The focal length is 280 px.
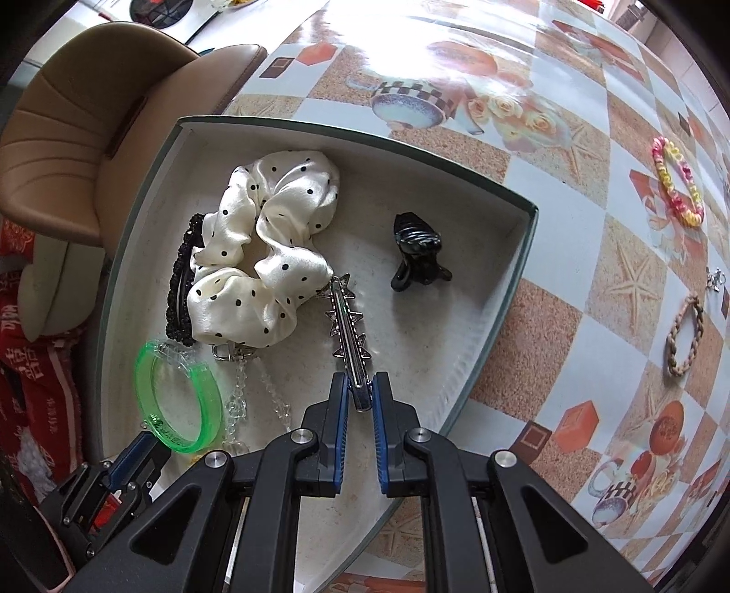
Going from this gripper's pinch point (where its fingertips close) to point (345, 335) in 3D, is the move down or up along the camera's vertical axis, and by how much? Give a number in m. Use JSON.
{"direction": "up", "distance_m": 0.026}

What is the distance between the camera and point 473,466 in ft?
0.228

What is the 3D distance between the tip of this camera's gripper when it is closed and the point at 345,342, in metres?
0.024

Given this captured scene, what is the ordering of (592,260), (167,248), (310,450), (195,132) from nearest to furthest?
(310,450) → (592,260) → (195,132) → (167,248)

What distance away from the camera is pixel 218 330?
0.090 metres

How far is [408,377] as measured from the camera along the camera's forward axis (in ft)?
0.415

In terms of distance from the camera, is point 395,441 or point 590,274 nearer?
point 395,441

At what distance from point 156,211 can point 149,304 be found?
0.066 meters

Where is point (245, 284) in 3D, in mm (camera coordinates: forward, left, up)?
(101, 43, 10)

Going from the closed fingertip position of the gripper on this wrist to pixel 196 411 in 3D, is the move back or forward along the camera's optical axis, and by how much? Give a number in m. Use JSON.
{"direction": "forward", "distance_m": 0.021}

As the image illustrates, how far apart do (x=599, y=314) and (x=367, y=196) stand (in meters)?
0.137

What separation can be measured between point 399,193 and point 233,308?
89 millimetres

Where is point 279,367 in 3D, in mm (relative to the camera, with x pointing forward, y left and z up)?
(137, 40, -28)

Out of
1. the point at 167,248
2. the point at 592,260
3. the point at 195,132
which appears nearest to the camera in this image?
the point at 592,260

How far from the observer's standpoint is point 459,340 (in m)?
0.122

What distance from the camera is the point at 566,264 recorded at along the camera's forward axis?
113mm

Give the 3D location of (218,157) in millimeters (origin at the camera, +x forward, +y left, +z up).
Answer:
(147, 91, 101)

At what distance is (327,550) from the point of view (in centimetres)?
13.5

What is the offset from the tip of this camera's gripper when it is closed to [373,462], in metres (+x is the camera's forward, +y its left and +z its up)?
(0.000, -0.007, -0.041)

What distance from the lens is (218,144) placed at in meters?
0.141

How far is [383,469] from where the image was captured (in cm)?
7.1

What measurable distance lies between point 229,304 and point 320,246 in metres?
0.056

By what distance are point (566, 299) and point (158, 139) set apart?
0.591 meters

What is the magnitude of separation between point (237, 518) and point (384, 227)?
0.130 meters

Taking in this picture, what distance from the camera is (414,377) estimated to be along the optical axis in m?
0.126

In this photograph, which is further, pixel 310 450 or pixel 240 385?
pixel 240 385

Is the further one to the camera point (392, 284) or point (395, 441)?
point (392, 284)
